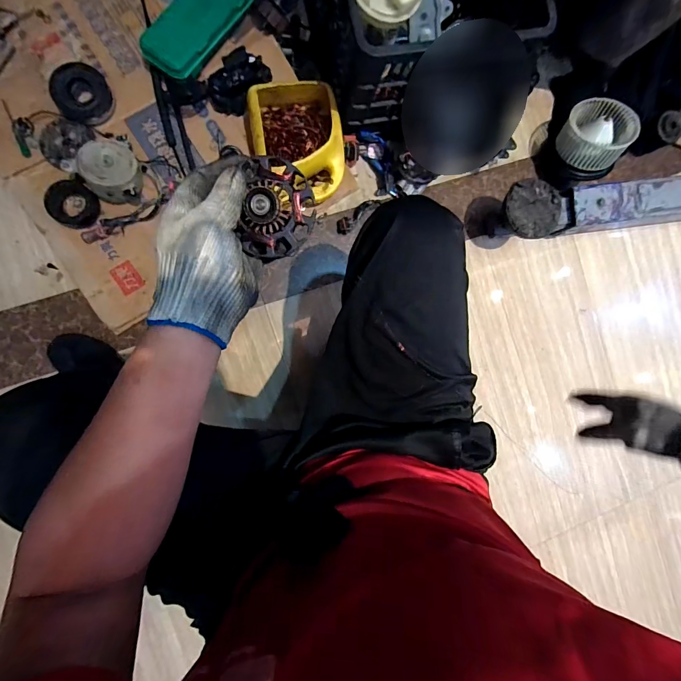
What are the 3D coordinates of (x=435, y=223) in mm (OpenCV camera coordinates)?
(113, -138, 415)

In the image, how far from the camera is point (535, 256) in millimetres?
898

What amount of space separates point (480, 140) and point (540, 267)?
1.222 feet

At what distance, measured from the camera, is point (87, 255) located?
731 millimetres

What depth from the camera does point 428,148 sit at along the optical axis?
70.7 centimetres

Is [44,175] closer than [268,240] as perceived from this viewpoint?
No

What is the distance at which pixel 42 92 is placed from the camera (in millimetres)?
738

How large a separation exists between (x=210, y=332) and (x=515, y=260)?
2.812 feet

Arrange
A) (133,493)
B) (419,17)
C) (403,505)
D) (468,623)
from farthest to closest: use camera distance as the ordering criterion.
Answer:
(419,17) → (403,505) → (133,493) → (468,623)

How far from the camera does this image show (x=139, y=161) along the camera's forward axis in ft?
2.364

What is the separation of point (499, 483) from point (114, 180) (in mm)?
1103

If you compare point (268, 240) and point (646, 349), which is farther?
point (646, 349)

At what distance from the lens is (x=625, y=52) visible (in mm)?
720

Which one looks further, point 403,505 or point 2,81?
point 2,81

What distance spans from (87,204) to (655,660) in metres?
0.989

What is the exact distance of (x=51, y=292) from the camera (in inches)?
29.16

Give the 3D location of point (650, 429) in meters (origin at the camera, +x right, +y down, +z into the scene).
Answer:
(0.369, 0.106, 0.418)

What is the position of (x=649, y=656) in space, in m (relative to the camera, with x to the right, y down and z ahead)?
(0.154, 0.158, 0.175)

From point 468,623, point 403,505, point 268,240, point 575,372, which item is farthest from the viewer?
point 575,372

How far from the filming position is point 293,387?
2.665 feet

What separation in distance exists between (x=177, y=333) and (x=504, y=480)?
92.8 cm

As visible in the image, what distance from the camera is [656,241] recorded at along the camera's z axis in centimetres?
94.8

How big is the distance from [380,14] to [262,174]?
1.672ft
